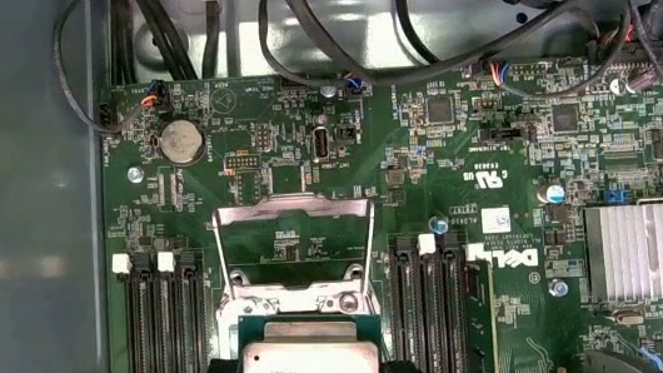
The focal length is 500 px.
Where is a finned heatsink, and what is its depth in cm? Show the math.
Position in the image: (628, 255)
Opposite edges: (628, 206), (633, 301)
Apparent size = √((633 − 628)² + (301 − 206)²) = 95 px
Real size ≈ 4.2 cm
Distance from the camera = focal length × real size / apparent size = 500 × 4.2 / 95 = 22.1 cm
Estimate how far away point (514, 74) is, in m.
0.233
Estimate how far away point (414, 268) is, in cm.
22.6
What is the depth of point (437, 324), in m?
0.226
